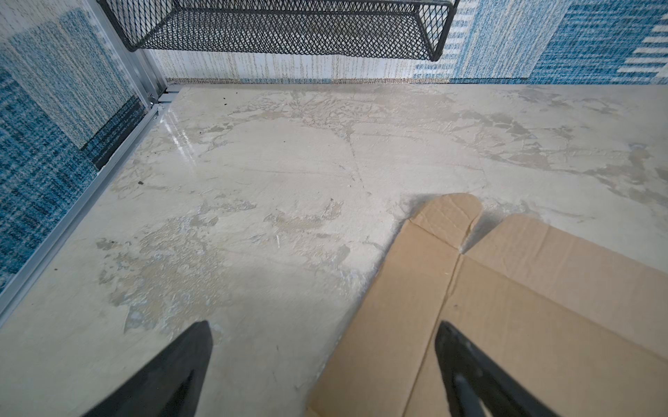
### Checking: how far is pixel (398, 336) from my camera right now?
Approximately 15.7 centimeters

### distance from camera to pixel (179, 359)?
Approximately 7.6 centimeters

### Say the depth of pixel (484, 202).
Approximately 22.6 centimeters

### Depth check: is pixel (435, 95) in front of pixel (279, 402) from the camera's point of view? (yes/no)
No

